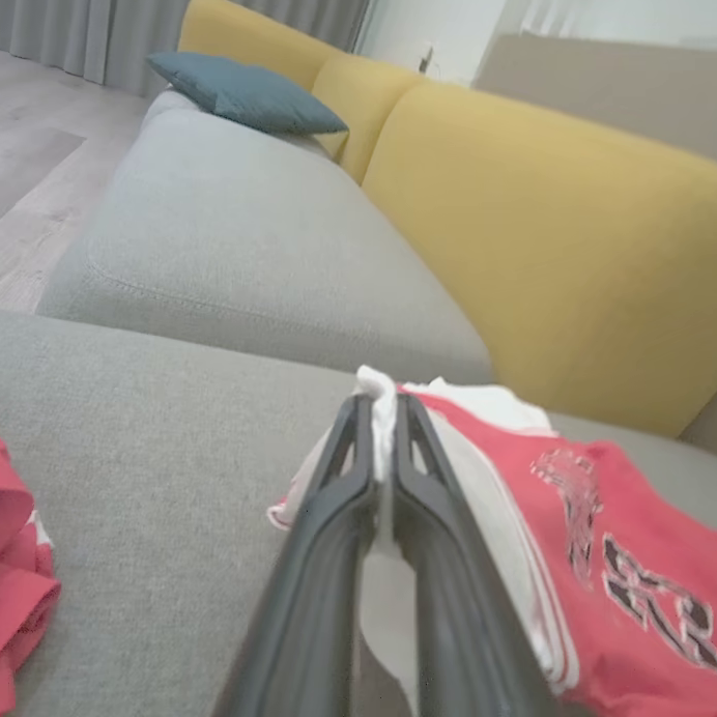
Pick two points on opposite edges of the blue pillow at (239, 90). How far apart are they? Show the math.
Physical size: about 64.9 cm
Edges: (147, 58), (346, 128)
Size in the image = sqrt((346 - 147)^2 + (128 - 58)^2) = 211 px
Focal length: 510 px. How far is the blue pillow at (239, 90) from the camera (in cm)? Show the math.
Distance from the camera = focal length * physical size / size in the image = 510 * 64.9 / 211 = 156.9 cm
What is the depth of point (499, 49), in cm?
160.5
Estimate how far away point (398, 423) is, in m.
0.10
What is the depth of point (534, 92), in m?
1.39
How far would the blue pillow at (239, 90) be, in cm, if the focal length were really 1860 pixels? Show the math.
Distance from the camera = focal length * physical size / size in the image = 1860 * 64.9 / 211 = 572.1 cm
